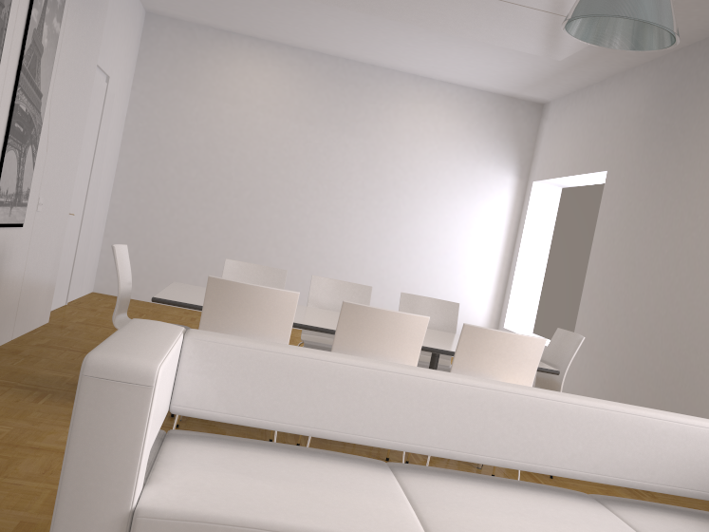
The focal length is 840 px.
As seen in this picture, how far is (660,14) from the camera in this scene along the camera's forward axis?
3129mm

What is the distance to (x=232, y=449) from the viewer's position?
2657 mm

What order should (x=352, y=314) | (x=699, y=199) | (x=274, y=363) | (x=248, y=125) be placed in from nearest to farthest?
(x=274, y=363), (x=352, y=314), (x=699, y=199), (x=248, y=125)

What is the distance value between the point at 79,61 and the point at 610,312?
203 inches

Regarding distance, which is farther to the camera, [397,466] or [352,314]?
[352,314]

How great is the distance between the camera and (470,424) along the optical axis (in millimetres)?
2779

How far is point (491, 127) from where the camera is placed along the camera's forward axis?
11.0m

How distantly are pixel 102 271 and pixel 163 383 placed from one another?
342 inches

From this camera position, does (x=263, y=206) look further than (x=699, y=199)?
Yes

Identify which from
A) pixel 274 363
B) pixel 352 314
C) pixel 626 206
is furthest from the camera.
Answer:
pixel 626 206

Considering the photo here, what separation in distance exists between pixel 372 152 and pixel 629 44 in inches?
291

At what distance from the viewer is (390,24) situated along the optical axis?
864 cm

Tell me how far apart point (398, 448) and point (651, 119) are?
598 cm

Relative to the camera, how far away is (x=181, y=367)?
266cm

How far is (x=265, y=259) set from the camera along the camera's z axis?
1073cm

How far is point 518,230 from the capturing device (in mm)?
11060

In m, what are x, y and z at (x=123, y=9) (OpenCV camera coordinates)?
(-2.46, -2.74, 9.05)

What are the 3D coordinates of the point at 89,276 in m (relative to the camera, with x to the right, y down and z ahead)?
(-3.15, 0.13, 10.10)

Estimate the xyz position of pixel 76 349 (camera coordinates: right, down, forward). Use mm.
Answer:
(-2159, 646, 6603)

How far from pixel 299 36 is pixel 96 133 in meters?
2.73

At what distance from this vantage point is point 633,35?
11.5ft

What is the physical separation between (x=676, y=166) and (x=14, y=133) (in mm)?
5191
